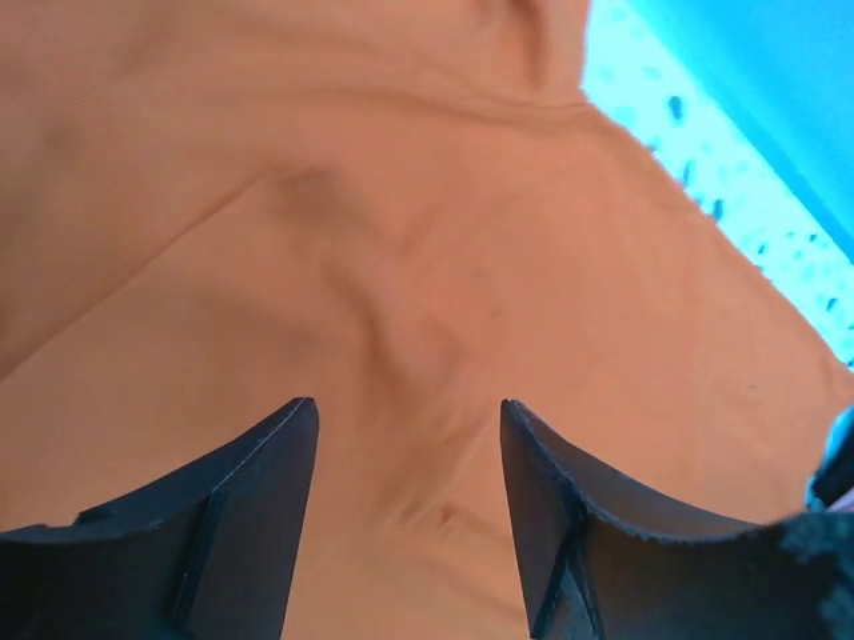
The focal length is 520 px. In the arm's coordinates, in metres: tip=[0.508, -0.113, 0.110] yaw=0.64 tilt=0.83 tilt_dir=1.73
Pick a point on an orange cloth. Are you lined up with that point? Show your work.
Orange cloth: at (368, 207)
Where the gripper would land if lowered vertically: (315, 353)
Offset right in the picture: about 0.025 m
Offset up in the picture: about 0.065 m
Picture right, in the arm's axes = (cos(yaw), sin(yaw)) = (cos(0.64), sin(0.64)) = (0.802, 0.597)
Picture up, in the arm's axes = (-sin(yaw), cos(yaw)) = (-0.597, 0.802)
Move = offset right * picture right + offset up * picture up = 0.025 * (0.802, 0.597) + 0.065 * (-0.597, 0.802) = (-0.019, 0.067) m
Target = tip + move = (0.508, -0.113) + (-0.019, 0.067) = (0.489, -0.046) m
Distance to move = sqrt((-0.019)^2 + 0.067^2) = 0.070 m
Lined up (within 0.02 m)? 0.070 >= 0.02, so no
